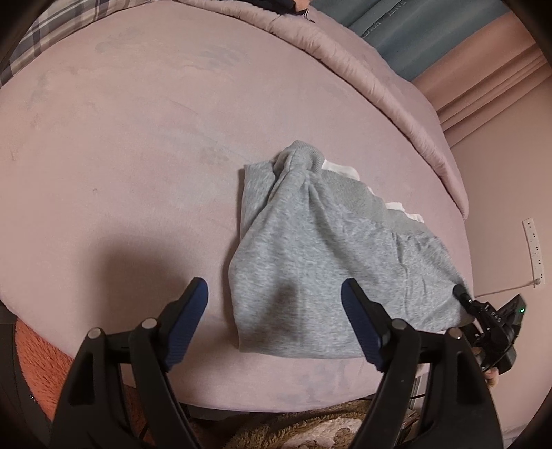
A string stretched from the folded pink quilt located at 379,68 to the small grey sweat garment located at 310,242 would measure thirty-nine inches.
distance from the pink bed sheet located at 120,155 to the spot at 324,384 is roughly thirteen inches
The z-distance from the camera to the small grey sweat garment located at 310,242 is eight inches.
The image puts the pink bed sheet located at 120,155 at a depth of six inches.
The distance separating the spot at 245,285 and the spot at 177,194 is roughly four inches.
